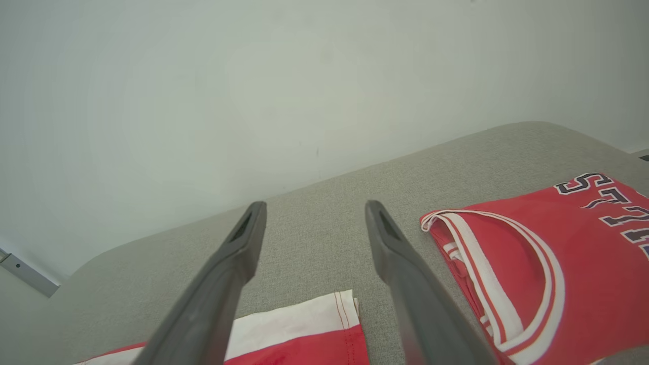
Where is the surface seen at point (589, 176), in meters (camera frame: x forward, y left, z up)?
(0.259, -0.291, 0.006)

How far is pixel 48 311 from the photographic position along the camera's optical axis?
1.408ft

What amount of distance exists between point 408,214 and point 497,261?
0.12m

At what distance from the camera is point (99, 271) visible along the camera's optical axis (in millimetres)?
473

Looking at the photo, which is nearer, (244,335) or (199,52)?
(244,335)

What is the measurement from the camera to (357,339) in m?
0.21

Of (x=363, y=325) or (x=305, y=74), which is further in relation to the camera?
(x=305, y=74)

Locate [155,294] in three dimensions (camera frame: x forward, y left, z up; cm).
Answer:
(34.9, 24.0, -16.1)

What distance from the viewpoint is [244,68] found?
50.0 cm

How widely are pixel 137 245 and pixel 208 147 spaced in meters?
0.26

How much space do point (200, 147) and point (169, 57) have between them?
197mm

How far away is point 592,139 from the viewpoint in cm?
34.6

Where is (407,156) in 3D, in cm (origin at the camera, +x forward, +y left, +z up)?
(44.1, -15.0, 4.4)

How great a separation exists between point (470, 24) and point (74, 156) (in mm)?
941

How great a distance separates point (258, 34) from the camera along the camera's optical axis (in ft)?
1.54

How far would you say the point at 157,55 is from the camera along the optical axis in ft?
1.58

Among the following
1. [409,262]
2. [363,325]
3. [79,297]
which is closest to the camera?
[409,262]

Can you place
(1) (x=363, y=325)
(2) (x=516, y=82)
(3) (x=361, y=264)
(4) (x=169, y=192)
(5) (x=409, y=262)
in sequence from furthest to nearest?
(4) (x=169, y=192) → (2) (x=516, y=82) → (3) (x=361, y=264) → (1) (x=363, y=325) → (5) (x=409, y=262)

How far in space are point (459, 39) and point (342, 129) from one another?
0.29 meters

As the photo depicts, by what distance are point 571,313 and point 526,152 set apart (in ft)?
0.86

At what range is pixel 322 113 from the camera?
1.809ft

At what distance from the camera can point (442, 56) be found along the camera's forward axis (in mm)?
493

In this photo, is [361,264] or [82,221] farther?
[82,221]
